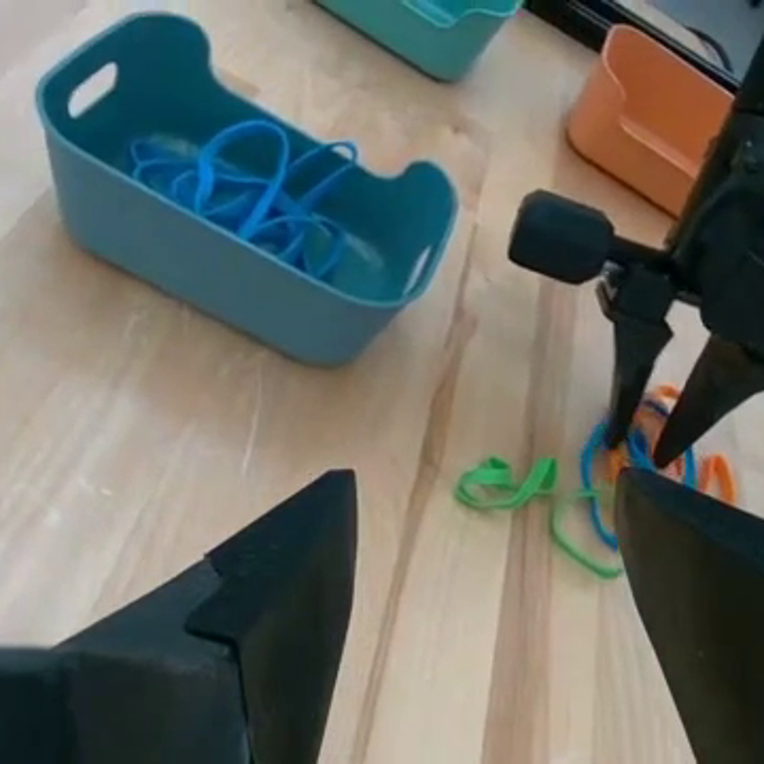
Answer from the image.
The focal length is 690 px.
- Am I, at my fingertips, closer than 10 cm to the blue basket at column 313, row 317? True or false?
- False
